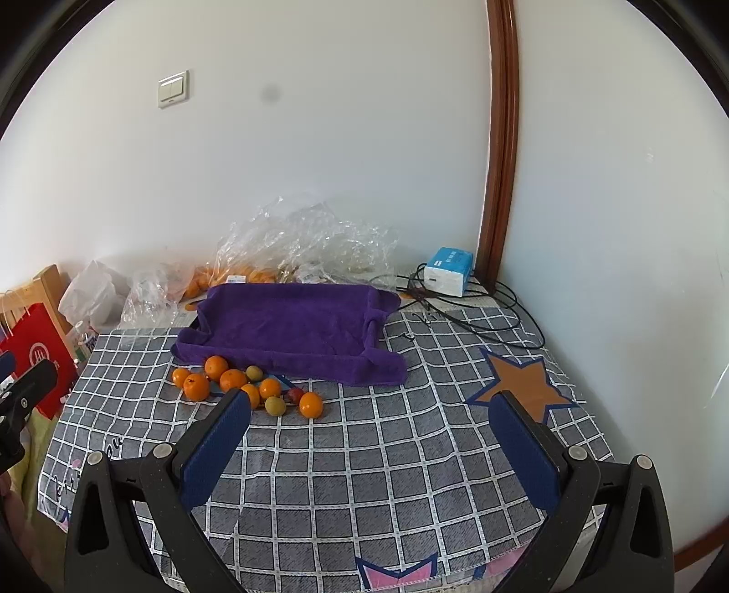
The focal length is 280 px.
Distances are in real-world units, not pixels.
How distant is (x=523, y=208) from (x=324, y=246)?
473 millimetres

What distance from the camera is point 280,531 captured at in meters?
0.212

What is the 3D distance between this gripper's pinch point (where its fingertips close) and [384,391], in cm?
26.0

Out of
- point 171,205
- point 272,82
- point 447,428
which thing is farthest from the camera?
point 171,205

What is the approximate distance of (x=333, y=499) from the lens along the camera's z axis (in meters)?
0.248

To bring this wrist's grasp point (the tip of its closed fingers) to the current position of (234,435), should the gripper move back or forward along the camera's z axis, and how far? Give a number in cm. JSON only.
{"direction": "back", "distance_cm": 3.9}

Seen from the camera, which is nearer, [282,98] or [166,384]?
[166,384]

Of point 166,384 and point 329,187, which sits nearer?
point 166,384

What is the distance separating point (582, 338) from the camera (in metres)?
0.410

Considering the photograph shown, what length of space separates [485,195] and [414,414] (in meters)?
0.587

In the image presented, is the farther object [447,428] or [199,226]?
[199,226]

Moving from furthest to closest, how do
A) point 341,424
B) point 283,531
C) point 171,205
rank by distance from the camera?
1. point 171,205
2. point 341,424
3. point 283,531

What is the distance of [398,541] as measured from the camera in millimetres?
211

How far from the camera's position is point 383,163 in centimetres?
58.7

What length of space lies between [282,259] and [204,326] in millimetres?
244

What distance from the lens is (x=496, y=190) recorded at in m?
0.609

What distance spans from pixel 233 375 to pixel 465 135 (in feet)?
2.300

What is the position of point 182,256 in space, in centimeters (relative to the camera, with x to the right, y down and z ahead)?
(-50.1, -14.6, 62.2)

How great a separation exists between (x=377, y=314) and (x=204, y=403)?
30.3 centimetres

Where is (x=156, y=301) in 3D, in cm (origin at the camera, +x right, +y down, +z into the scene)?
(-46.0, -2.1, 48.0)

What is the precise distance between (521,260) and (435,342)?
0.337 m

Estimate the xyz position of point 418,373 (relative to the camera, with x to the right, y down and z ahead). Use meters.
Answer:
(0.071, 0.090, 0.397)

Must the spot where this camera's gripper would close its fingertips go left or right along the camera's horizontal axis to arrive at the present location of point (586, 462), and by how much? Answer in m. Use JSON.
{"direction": "right", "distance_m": 0.063}

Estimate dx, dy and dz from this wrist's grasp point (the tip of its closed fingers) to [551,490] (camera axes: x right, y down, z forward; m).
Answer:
(0.050, 0.014, -0.075)

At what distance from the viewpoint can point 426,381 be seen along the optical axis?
381 millimetres

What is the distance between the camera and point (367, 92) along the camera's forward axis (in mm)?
489

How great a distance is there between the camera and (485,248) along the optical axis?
2.284ft
